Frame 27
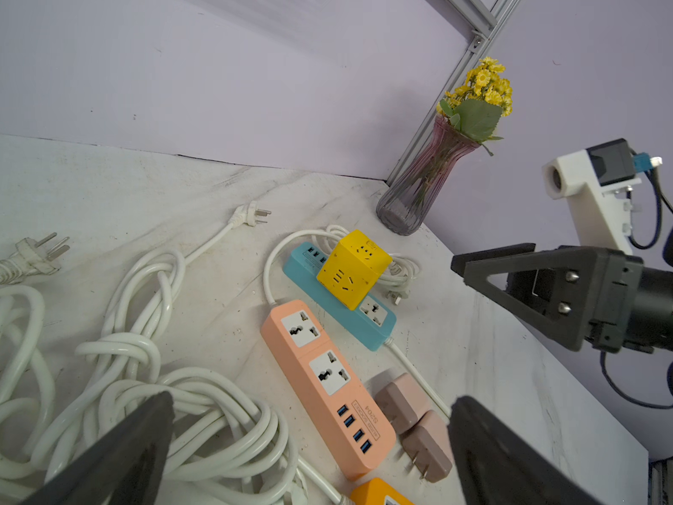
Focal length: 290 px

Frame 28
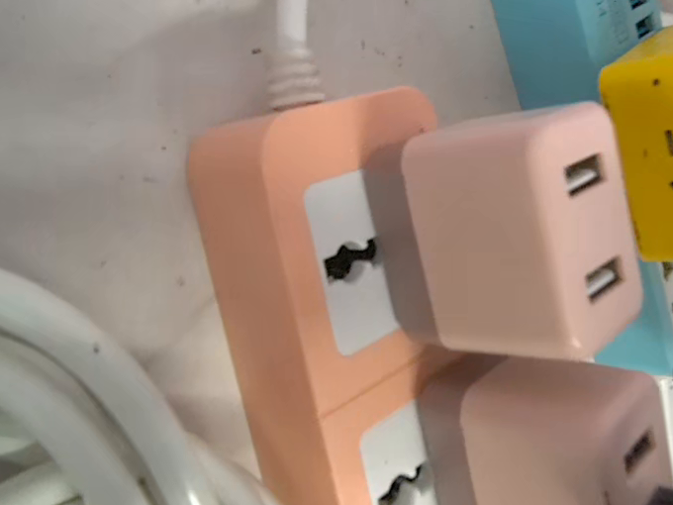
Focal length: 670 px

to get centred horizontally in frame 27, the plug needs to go right.
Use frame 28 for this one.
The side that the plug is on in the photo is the right.
